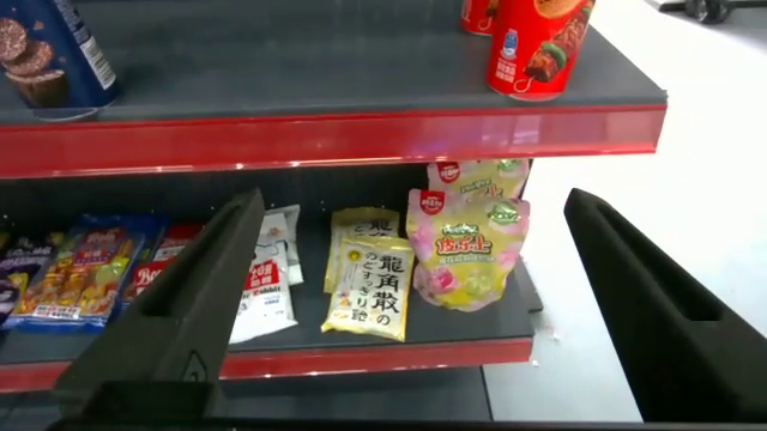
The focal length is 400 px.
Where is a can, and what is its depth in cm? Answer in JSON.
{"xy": [542, 25], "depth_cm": 27.1}
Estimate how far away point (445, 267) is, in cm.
61.8
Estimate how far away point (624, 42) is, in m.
2.579
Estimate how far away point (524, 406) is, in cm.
112.3
